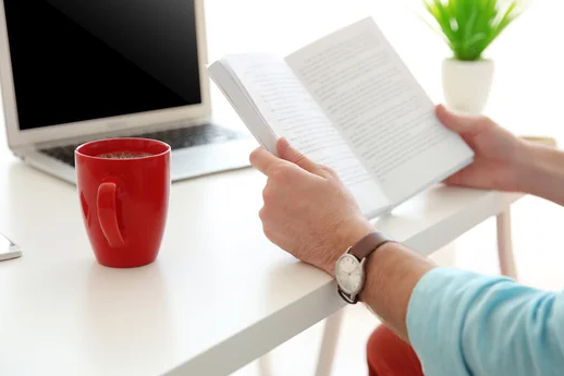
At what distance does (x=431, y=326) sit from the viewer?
24.3 inches

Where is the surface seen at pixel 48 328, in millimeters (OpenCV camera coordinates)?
(-188, 113, 596)

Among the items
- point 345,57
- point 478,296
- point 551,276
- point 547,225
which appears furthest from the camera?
point 547,225

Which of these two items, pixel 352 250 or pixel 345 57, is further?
pixel 345 57

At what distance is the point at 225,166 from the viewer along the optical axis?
1009mm

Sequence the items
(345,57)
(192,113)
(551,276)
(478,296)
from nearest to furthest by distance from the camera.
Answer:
(478,296) → (345,57) → (192,113) → (551,276)

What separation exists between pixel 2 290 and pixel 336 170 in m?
0.36

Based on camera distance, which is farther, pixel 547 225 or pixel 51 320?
pixel 547 225

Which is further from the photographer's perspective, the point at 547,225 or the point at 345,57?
the point at 547,225

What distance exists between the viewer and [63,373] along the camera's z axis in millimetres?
531

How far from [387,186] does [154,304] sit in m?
0.33

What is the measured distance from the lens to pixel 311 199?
0.73 m

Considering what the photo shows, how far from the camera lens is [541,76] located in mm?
1749

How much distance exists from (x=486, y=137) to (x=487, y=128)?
0.01 m

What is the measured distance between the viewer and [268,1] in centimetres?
185

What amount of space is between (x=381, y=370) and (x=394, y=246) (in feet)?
1.19

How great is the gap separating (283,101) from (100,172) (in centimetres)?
22

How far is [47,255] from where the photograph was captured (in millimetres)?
743

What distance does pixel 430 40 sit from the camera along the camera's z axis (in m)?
2.17

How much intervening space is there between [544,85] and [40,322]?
4.32 feet

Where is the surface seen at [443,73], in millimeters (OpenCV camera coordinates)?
(289, -205, 1315)

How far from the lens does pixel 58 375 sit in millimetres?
529

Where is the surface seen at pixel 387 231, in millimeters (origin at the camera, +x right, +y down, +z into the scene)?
(114, 47, 795)
